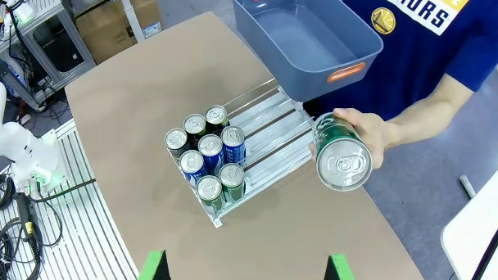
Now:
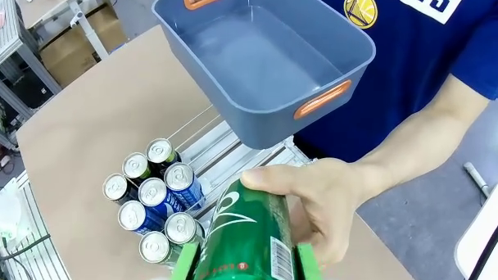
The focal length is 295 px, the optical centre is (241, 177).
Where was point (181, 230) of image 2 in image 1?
[232, 176]
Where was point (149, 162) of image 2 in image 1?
[207, 122]
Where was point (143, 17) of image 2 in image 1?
[177, 0]
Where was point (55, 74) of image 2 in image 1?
[87, 42]
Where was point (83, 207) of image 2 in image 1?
[131, 157]
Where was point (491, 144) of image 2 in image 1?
[487, 162]
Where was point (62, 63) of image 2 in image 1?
[96, 33]
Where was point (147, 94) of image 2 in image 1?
[197, 70]
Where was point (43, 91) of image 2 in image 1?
[74, 56]
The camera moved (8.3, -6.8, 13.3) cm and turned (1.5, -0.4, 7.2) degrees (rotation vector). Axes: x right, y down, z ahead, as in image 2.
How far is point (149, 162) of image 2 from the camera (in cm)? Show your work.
Match in image 1: (207, 122)
Lens distortion: small
With the camera's turn undone = (207, 122) rotated by (-1.5, 0.4, -7.2) degrees = (203, 135)
Parallax in x = 203 - 149 = 54 px
Pixels from centre = 203 - 241 = -38 px
Depth = (focal length · move right - pixels from centre · move ahead) / parallax = (295 · 8.3 - (-38) · 13.3) / 54 = (2448.5 - (-505.4)) / 54 = 2953.9 / 54 = 54.7 cm
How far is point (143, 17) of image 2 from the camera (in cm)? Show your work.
Match in image 1: (177, 0)
Lens distortion: too large to triangulate
Estimated depth ≈ 209.6 cm
